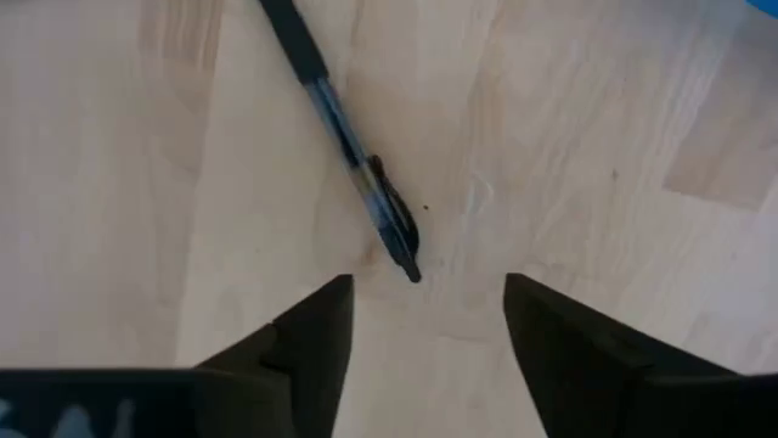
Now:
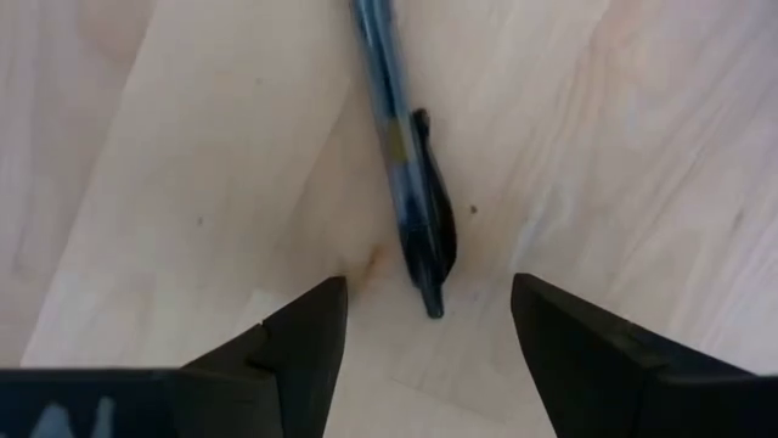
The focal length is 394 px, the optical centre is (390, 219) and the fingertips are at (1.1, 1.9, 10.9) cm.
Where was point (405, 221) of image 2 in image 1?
[382, 225]
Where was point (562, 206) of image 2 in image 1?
[485, 191]
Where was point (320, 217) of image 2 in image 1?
[329, 231]
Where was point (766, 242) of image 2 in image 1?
[640, 187]
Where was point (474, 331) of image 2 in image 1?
[447, 286]
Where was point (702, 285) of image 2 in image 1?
[602, 222]
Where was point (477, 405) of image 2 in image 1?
[460, 334]
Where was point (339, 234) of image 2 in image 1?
[343, 239]
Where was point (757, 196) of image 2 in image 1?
[623, 156]
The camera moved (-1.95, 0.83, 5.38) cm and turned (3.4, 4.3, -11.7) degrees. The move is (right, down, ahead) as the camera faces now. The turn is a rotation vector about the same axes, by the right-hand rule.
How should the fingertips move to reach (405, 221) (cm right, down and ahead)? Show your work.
In image 1: (382, 225)
Lens distortion: small
With the camera's turn undone = (382, 225) rotated by (-3.4, -4.3, 11.7) degrees = (349, 244)
Parallax in x = 349 - 405 = -56 px
Pixels from centre = 349 - 390 = -41 px
Depth = (focal length * move right - pixels from centre * move ahead) / parallax = (394 * (-1.95) - (-41) * 5.38) / (-56) = (-768.3 - (-220.58)) / (-56) = -547.72 / (-56) = 9.8 cm
Right of the camera = (x - centre x) * depth / focal length = (405 - 390) * 9.8 / 394 = 0.4 cm
Down from the camera = (y - centre y) * depth / focal length = (221 - 219) * 9.8 / 394 = 0.0 cm
Offset = (right, down, depth) - fingertips = (0.4, 0.0, 9.8) - (1.1, 1.9, 10.9) = (-0.7, -1.9, -1.1) cm
Is that point where the fingertips would close? no
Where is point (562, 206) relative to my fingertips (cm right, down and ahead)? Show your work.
In image 1: (485, 191)
Lens distortion: small
With the camera's turn undone = (485, 191) rotated by (-3.4, -4.3, 11.7) degrees = (456, 231)
Parallax in x = 456 - 562 = -106 px
Pixels from centre = 456 - 390 = 66 px
Depth = (focal length * move right - pixels from centre * move ahead) / parallax = (394 * (-1.95) - 66 * 5.38) / (-106) = (-768.3 - 355.08) / (-106) = -1123.38 / (-106) = 10.6 cm
Right of the camera = (x - centre x) * depth / focal length = (562 - 390) * 10.6 / 394 = 4.6 cm
Down from the camera = (y - centre y) * depth / focal length = (206 - 219) * 10.6 / 394 = -0.3 cm
Offset = (right, down, depth) - fingertips = (4.6, -0.3, 10.6) - (1.1, 1.9, 10.9) = (3.5, -2.2, -0.3) cm
Is that point where the fingertips would close? no
